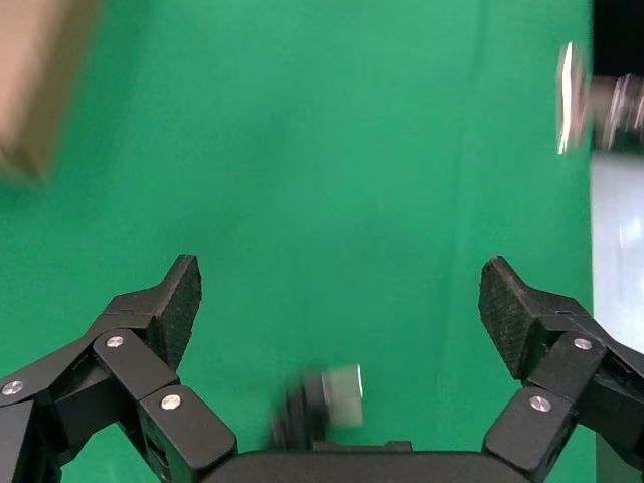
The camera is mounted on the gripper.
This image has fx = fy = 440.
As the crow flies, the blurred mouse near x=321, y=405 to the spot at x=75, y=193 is 213 mm.
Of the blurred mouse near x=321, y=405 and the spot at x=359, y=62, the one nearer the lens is the blurred mouse near x=321, y=405.
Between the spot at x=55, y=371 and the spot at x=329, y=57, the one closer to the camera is the spot at x=55, y=371.
